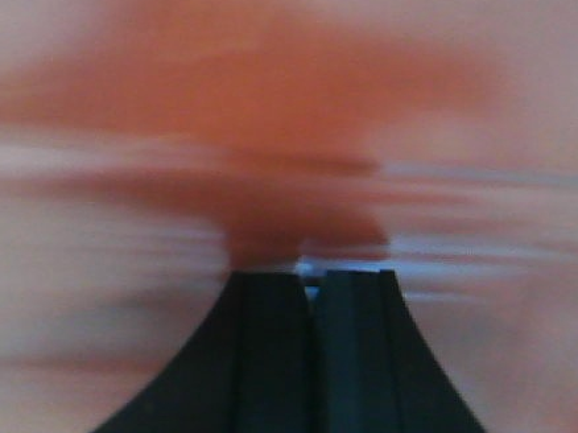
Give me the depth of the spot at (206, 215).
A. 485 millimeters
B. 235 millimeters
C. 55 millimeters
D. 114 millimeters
D
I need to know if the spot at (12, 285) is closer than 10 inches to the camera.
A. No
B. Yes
B
